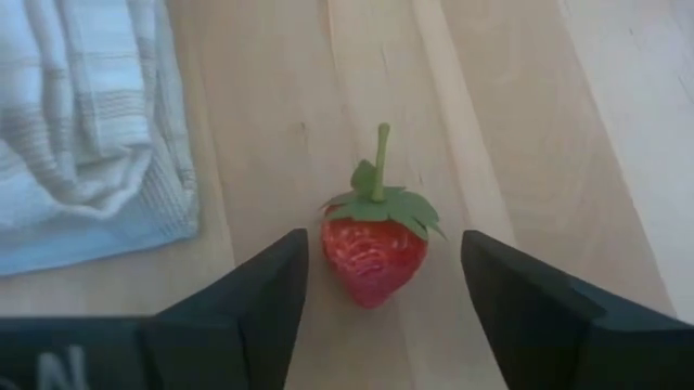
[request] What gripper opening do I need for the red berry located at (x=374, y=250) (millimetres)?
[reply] approximately 21 millimetres
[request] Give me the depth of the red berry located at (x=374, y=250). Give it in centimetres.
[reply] approximately 9.0 centimetres
